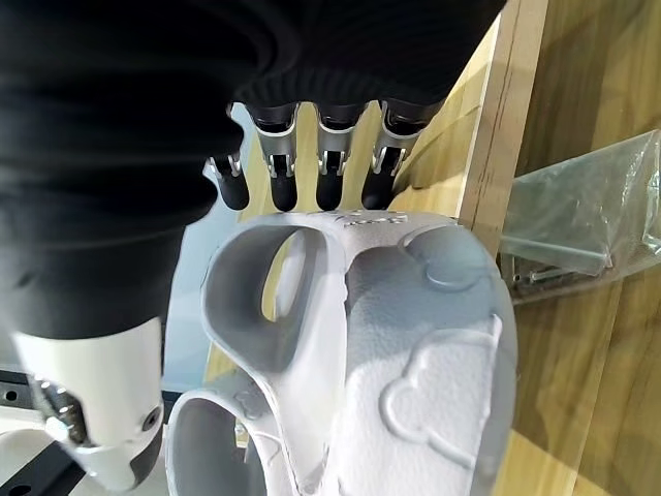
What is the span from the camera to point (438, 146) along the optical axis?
0.480ft

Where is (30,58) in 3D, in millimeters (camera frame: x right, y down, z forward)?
(-36, -26, 41)

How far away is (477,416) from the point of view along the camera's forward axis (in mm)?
55

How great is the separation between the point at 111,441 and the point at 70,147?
0.204ft

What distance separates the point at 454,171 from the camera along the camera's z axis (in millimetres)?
131

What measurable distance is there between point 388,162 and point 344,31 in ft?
0.288

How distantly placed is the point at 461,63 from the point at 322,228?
0.169 ft

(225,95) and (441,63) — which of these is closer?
(225,95)

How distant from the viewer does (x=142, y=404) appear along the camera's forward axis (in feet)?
0.238

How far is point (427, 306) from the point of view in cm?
6.2

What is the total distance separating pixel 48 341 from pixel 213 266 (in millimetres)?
64

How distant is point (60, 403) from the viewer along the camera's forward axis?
0.214ft

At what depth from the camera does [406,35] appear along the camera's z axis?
0.214 feet

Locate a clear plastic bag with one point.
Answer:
(588,217)

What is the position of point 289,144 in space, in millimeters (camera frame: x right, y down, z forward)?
(-11, -50, 136)

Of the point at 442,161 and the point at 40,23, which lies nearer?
the point at 40,23

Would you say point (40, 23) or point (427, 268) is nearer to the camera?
point (40, 23)

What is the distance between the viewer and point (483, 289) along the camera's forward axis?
0.061 metres
